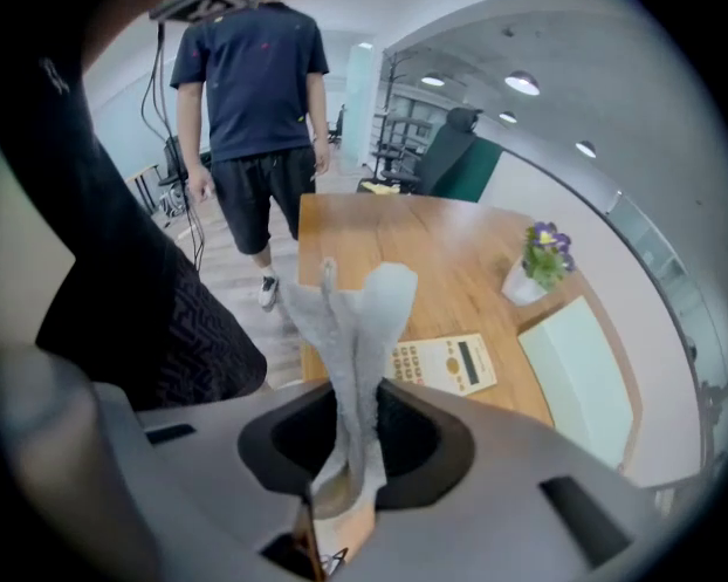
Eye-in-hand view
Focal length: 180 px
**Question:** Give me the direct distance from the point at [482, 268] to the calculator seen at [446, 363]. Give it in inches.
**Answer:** About 9.6 inches

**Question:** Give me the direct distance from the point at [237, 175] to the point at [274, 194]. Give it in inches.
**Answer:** About 6.7 inches

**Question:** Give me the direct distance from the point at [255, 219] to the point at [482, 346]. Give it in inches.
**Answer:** About 34.3 inches

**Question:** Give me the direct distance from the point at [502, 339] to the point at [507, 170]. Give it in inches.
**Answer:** About 42.8 inches

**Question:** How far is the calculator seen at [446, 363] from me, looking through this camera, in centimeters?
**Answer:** About 19.1 centimeters

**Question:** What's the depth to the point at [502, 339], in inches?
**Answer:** About 9.3 inches

